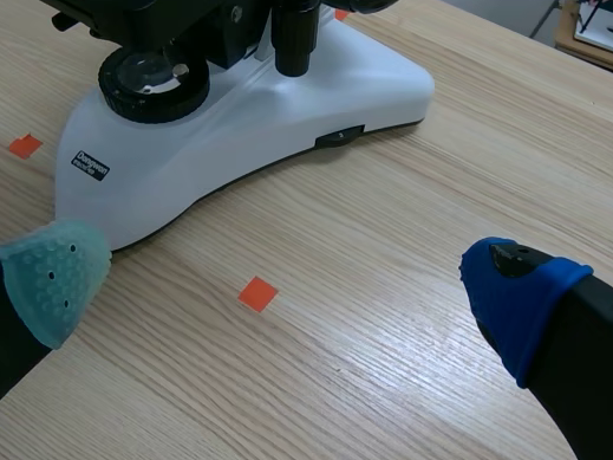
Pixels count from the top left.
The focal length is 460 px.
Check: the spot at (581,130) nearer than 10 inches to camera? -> No
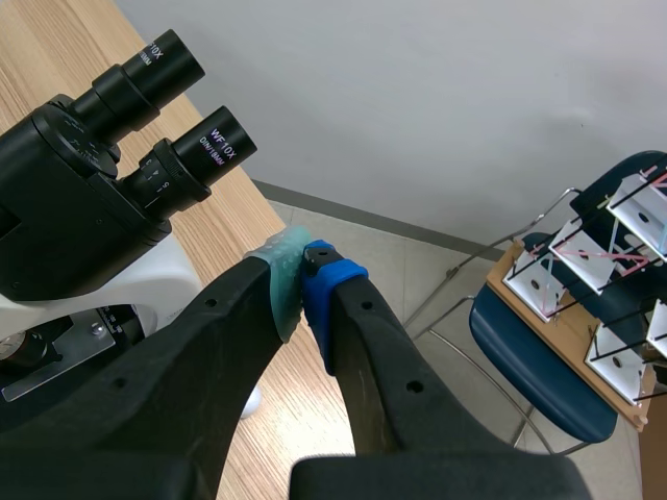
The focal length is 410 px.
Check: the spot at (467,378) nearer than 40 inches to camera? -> No
